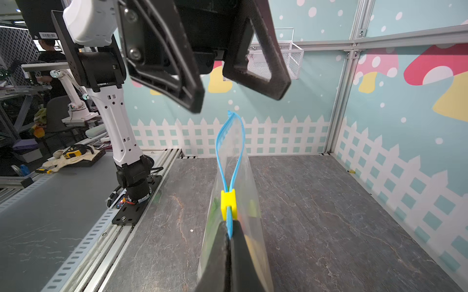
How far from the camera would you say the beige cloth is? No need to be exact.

70 cm

